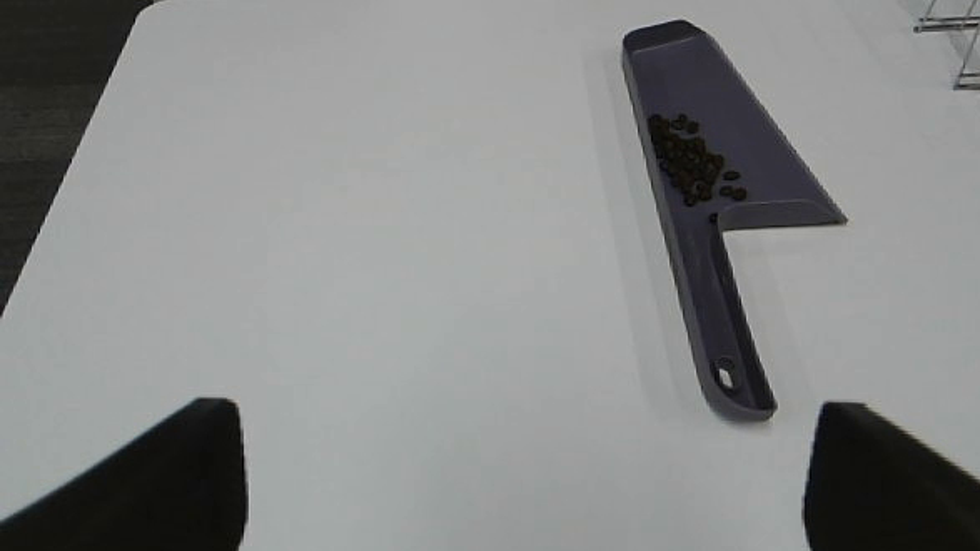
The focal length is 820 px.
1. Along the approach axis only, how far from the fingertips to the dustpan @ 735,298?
Close to 29.2 centimeters.
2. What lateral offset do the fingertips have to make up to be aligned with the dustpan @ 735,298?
Close to 11.2 centimeters right.
